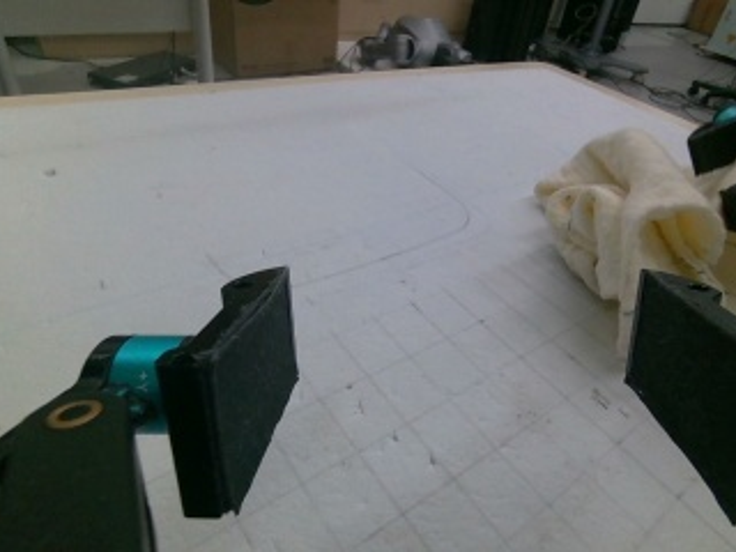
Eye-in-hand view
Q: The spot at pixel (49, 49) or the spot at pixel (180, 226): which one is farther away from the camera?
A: the spot at pixel (49, 49)
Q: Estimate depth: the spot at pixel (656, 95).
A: 290.0 centimetres
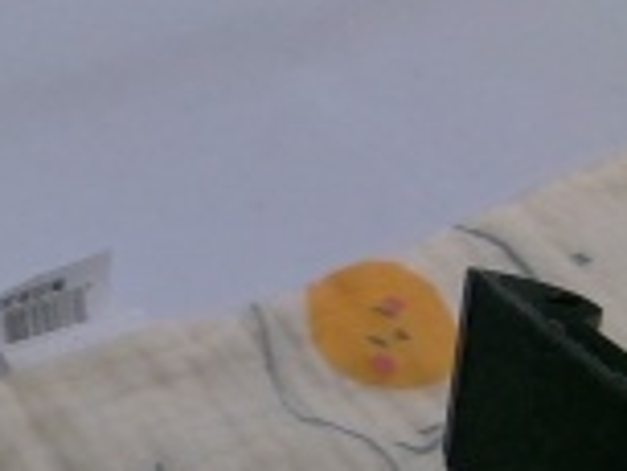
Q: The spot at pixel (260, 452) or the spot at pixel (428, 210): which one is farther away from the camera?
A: the spot at pixel (428, 210)
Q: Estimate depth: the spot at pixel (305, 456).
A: 18.2 centimetres
